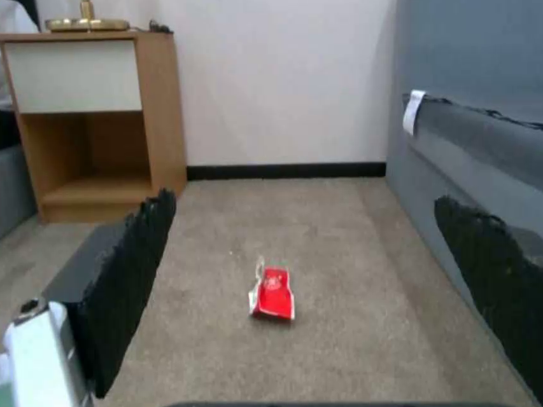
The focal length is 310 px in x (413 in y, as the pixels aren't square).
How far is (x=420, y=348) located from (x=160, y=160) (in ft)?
2.772

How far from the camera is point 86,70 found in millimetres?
883

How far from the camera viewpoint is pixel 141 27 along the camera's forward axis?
115.6cm

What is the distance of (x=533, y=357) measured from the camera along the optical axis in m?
0.080

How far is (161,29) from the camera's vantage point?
42.84 inches

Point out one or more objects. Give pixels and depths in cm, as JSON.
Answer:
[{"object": "red-and-white wrapper", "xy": [274, 293], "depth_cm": 66.0}]

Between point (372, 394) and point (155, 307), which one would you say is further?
point (155, 307)

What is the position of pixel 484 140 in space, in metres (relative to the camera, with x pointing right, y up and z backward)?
(0.399, 0.088, -0.569)

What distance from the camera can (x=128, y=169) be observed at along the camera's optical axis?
4.039 ft

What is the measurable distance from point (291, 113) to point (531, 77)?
78.4 cm

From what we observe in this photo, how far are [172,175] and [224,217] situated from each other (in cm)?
25.8

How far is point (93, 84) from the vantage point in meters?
0.896

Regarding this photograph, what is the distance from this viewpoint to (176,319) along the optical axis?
657 mm

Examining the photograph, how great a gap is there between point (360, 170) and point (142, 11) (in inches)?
37.45

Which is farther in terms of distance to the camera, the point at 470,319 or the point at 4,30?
the point at 4,30

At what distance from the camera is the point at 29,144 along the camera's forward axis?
3.156 feet

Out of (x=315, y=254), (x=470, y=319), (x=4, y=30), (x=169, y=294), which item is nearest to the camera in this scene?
(x=470, y=319)

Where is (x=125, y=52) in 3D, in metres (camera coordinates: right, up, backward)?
(-0.406, 0.316, -0.868)
